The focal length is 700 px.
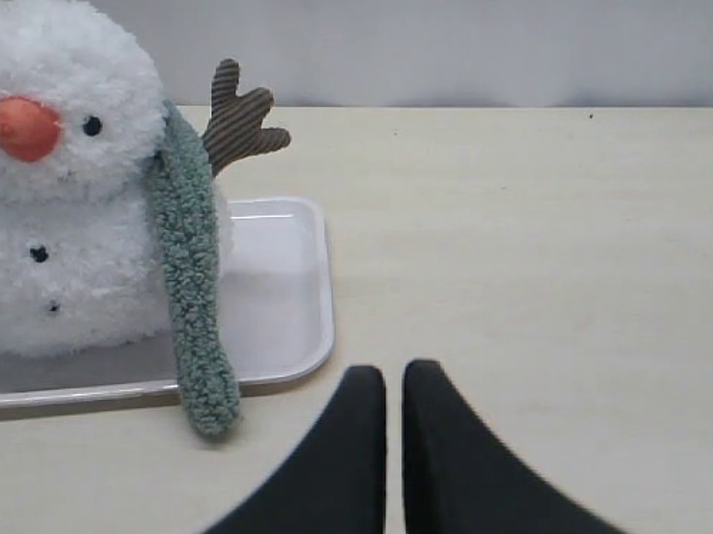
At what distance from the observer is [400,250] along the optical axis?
1.613ft

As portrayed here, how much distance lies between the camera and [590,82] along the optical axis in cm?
67.2

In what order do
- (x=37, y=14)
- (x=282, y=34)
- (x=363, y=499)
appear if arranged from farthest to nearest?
(x=282, y=34) > (x=37, y=14) > (x=363, y=499)

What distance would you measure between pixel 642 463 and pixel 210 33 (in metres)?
0.531

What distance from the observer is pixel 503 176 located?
57.6cm

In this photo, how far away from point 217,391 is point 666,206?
14.63 inches

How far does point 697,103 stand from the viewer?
0.679 meters

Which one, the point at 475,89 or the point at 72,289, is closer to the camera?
the point at 72,289

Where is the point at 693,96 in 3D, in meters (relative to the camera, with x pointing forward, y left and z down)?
(0.675, -0.324, -0.164)

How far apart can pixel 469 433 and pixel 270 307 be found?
358 millimetres

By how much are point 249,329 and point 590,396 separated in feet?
0.649

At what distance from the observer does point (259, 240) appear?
506mm

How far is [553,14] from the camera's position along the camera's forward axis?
63.5cm

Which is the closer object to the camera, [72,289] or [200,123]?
[72,289]

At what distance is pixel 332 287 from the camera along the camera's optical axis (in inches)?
18.05

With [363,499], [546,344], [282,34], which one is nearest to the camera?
[363,499]

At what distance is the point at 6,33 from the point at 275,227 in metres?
0.239

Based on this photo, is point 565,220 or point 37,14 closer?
point 37,14

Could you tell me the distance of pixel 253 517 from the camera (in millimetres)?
71

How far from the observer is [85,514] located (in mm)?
324

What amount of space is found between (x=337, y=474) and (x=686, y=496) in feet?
0.997

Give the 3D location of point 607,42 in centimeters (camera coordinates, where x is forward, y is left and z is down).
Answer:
(64.7, -23.2, -20.8)

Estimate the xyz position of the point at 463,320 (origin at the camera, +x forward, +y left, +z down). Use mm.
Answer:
(430, -66, 33)
